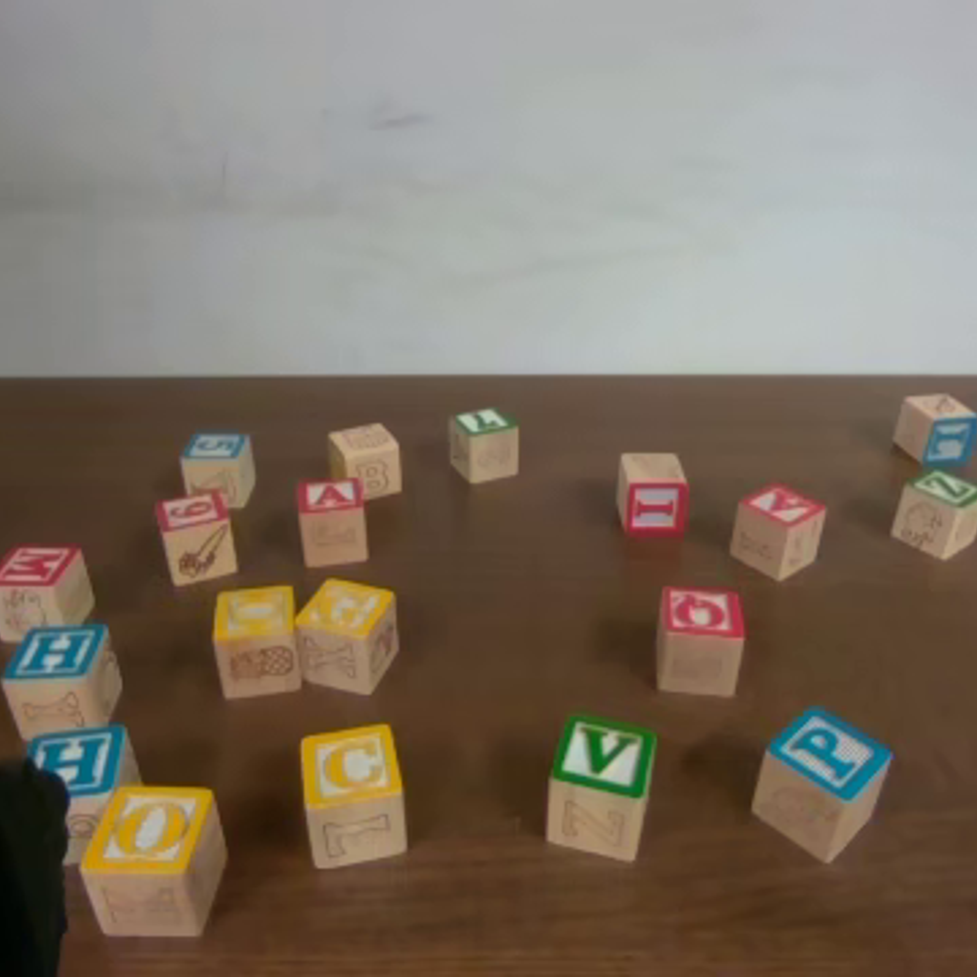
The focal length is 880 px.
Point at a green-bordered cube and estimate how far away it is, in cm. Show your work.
Position in the image: (598, 785)
Edge pixels: (587, 850), (612, 722)
Apparent size = √((612 - 587)² + (850 - 722)²) = 130 px
Real size ≈ 4.2 cm
Depth = focal length · real size / apparent size = 880 · 4.2 / 130 = 28.4 cm
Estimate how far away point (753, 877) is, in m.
0.282
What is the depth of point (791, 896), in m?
0.275
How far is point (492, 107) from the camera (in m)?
0.538
